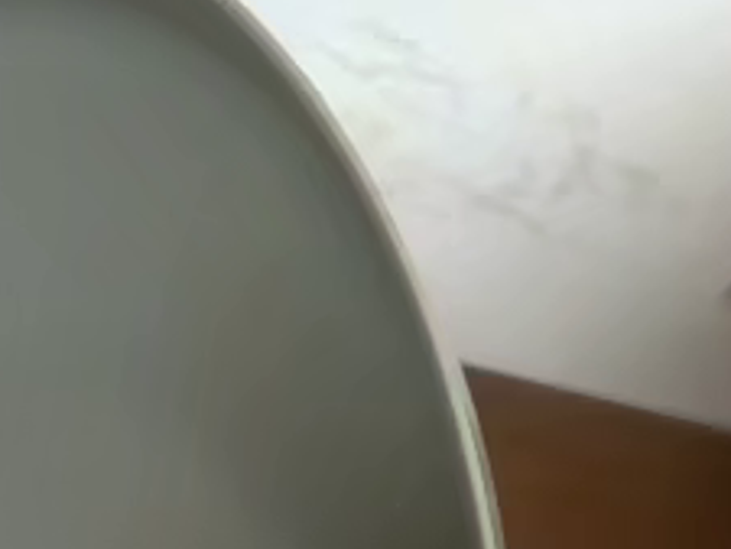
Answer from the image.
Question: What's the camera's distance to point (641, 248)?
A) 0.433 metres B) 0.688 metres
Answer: B) 0.688 metres

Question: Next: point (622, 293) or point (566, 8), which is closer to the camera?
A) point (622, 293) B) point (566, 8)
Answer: B) point (566, 8)

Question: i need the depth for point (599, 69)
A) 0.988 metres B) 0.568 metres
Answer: B) 0.568 metres

